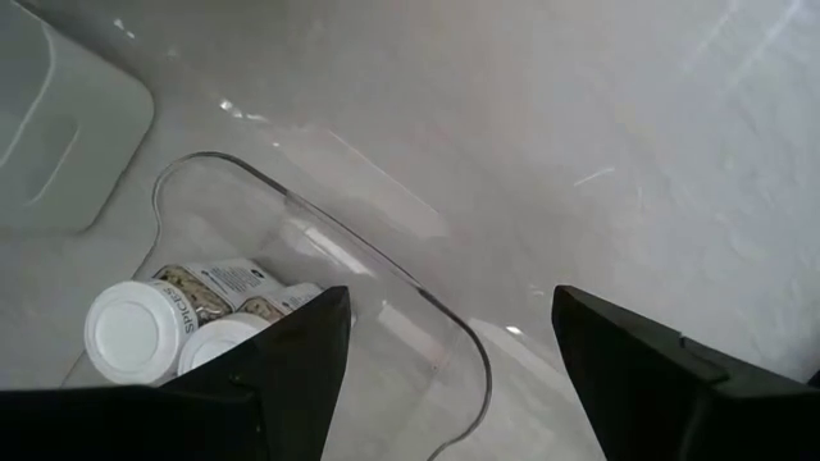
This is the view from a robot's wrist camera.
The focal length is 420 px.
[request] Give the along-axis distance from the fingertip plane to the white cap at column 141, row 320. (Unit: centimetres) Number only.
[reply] 5.4
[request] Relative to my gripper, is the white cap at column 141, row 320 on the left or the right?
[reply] left
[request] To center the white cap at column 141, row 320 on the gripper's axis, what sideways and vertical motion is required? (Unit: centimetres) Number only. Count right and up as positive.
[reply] (-12.7, -4.1)
